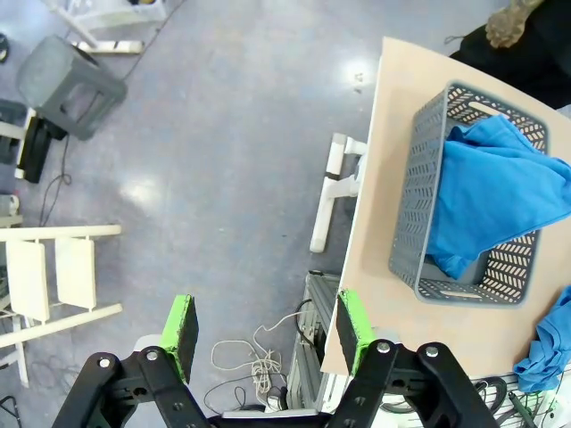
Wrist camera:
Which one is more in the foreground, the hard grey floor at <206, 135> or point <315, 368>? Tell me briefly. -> Point <315, 368> is closer to the camera.
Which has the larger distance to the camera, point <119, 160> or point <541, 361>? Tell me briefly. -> Point <119, 160> is further.
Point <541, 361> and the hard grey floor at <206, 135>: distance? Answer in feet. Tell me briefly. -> Roughly 4.6 feet in a straight line.
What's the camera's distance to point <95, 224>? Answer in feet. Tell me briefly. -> Its depth is about 4.3 feet.
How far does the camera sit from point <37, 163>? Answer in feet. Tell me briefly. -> I'd say 4.0 feet.
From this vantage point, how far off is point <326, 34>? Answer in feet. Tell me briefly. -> I'd estimate 4.4 feet.
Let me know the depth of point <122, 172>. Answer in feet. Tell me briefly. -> The depth is 4.3 feet.
